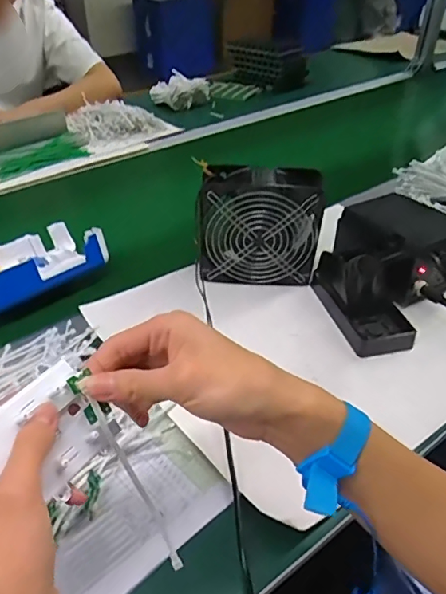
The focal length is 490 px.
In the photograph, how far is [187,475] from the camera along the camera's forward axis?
0.44m

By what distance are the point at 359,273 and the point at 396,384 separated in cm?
13.7

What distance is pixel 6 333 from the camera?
36.18 inches

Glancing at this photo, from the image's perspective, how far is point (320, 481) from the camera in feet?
0.98

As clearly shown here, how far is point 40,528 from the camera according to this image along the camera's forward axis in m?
0.24

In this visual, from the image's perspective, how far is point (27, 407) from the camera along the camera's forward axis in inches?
11.17

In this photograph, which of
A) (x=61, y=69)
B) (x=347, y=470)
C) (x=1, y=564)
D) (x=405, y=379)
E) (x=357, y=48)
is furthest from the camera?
(x=357, y=48)

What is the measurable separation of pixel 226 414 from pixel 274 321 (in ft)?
1.14

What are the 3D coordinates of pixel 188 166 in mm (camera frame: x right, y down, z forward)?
(-78, -295, 1135)

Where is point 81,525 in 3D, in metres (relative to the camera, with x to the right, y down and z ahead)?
(-0.119, 0.193, 0.403)

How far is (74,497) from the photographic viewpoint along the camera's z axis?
0.925ft

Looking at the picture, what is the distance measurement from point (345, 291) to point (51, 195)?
2.400 ft

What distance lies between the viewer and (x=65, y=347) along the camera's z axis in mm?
566

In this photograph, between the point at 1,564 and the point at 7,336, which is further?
the point at 7,336

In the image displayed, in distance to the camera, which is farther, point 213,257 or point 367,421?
point 213,257

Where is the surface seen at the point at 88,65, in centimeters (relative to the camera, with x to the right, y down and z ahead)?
(-34.3, -58.5, 127.7)

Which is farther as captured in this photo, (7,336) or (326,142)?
(326,142)

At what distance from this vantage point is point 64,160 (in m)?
0.99

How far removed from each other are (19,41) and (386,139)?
0.94 m

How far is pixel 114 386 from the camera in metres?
0.29

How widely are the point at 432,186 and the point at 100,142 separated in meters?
0.65

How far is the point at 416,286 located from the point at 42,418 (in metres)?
0.50

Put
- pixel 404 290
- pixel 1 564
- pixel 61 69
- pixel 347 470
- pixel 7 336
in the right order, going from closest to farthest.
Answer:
1. pixel 1 564
2. pixel 347 470
3. pixel 404 290
4. pixel 7 336
5. pixel 61 69
